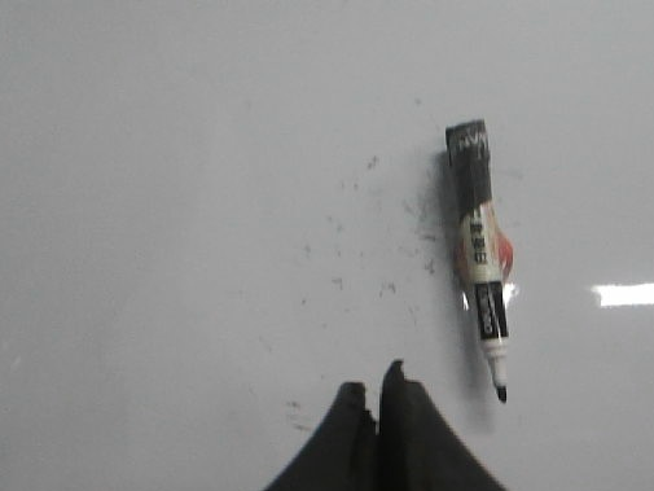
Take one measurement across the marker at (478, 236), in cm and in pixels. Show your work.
Real size ≈ 13.5 cm
Endpoints: (466, 123), (496, 391)
Size in pixels = √((496 - 466)² + (391 - 123)²) = 270 px
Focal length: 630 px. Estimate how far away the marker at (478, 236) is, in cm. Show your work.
Distance = focal length · real size / size in pixels = 630 · 13.5 / 270 = 31.5 cm
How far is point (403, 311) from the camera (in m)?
0.34
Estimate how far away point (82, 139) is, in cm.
36.2
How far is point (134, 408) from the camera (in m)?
0.35
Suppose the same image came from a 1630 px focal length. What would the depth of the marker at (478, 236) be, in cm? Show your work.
Distance = focal length · real size / size in pixels = 1630 · 13.5 / 270 = 81.5 cm
